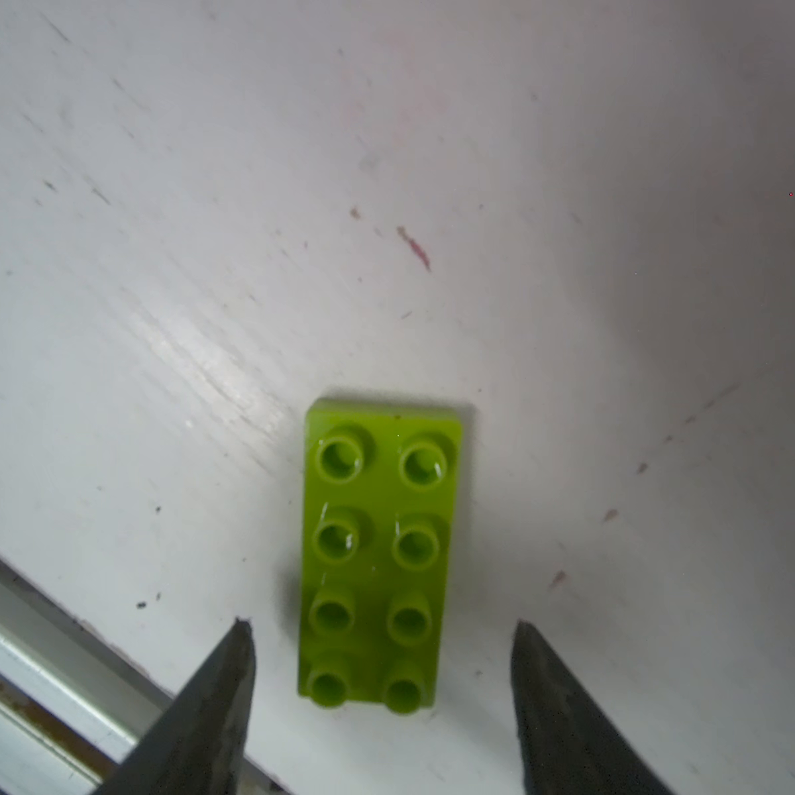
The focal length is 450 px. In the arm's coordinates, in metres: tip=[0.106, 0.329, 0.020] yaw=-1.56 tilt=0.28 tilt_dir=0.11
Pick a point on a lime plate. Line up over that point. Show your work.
Lime plate: at (379, 550)
Where the gripper would land: (376, 637)
Gap right in the image ~ 0.000 m
Gap up in the image ~ 0.019 m
Image right, in the arm's axes = (cos(yaw), sin(yaw)) = (cos(-1.56), sin(-1.56)) = (0.011, -1.000)
Image up, in the arm's axes = (-sin(yaw), cos(yaw)) = (1.000, 0.011)
Move = gap right * image right + gap up * image up = 0.000 * (0.011, -1.000) + 0.019 * (1.000, 0.011) = (0.019, 0.000) m
New position = tip + move = (0.106, 0.329) + (0.019, 0.000) = (0.125, 0.329) m
Distance to move = sqrt(0.019**2 + 0.000**2) = 0.019 m
Lined up before the move (within 0.02 m)? 0.019 < 0.02, so yes
